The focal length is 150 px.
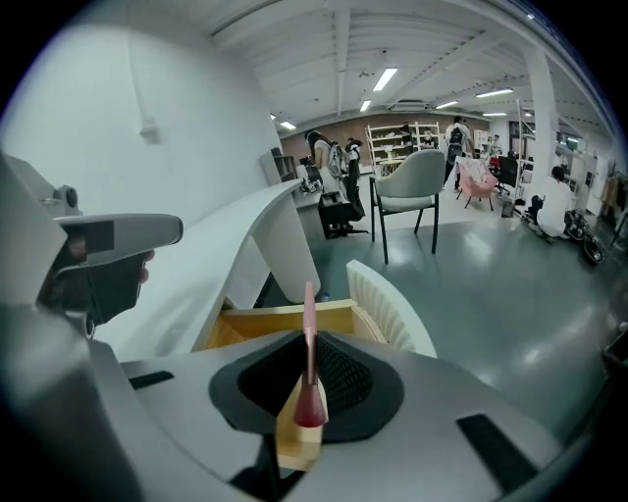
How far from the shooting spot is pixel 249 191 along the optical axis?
1144 mm

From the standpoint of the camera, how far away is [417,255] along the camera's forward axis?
1.09 meters

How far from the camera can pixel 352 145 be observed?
1.35m

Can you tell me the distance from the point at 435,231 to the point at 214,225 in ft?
4.52

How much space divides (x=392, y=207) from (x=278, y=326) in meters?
0.98

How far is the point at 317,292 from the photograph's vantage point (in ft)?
3.49

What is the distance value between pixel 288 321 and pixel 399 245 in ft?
4.33

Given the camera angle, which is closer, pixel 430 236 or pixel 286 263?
pixel 286 263

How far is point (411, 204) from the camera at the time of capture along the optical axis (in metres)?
0.85

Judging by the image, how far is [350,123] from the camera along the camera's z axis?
3897mm

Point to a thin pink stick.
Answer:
(308, 337)

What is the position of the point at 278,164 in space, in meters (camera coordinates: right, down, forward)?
(-0.355, -0.995, 1.424)

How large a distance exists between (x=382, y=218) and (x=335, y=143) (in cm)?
138.0

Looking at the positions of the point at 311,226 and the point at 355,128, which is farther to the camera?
the point at 355,128

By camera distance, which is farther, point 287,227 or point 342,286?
point 342,286

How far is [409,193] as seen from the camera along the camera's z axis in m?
0.74

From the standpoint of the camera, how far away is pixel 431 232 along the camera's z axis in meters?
1.26

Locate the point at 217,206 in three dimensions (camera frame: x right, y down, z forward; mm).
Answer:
(-584, -316, 811)
